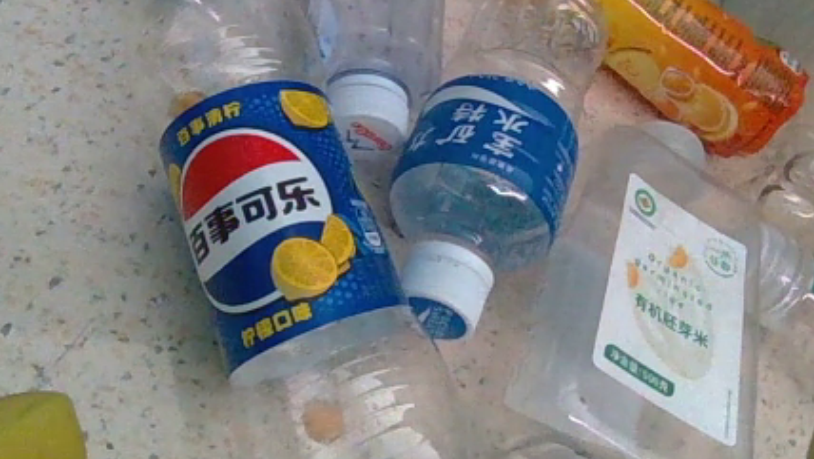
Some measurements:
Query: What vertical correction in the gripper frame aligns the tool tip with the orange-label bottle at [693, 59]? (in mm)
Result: 46 millimetres down
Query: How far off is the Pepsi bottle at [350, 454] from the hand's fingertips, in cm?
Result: about 10.8 centimetres
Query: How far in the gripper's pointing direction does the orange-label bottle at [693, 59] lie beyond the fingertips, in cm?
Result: about 27.6 centimetres
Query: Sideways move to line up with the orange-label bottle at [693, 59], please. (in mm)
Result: 119 millimetres to the right
